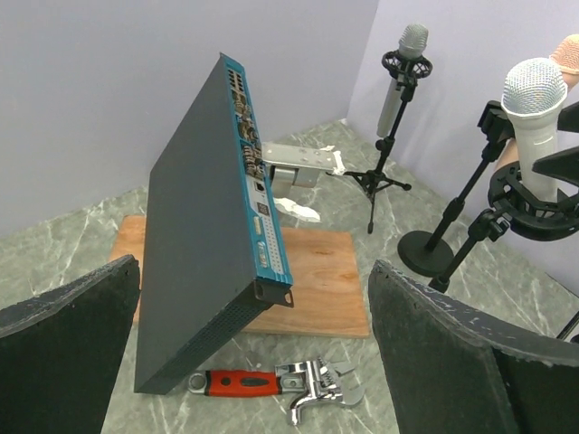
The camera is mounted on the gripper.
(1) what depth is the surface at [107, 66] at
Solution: Looking through the camera, the surface at [107, 66] is about 0.611 metres away.
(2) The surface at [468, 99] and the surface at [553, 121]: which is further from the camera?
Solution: Checking the surface at [468, 99] against the surface at [553, 121], the farther from the camera turns out to be the surface at [468, 99].
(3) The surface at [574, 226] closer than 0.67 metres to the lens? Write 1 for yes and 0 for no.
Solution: 1
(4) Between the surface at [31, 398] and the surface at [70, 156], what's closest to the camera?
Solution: The surface at [31, 398] and the surface at [70, 156] differ in depth, and the closer of them is the surface at [31, 398].
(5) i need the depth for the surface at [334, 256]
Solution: Seen from the camera, the surface at [334, 256] lies at a depth of 0.733 metres.
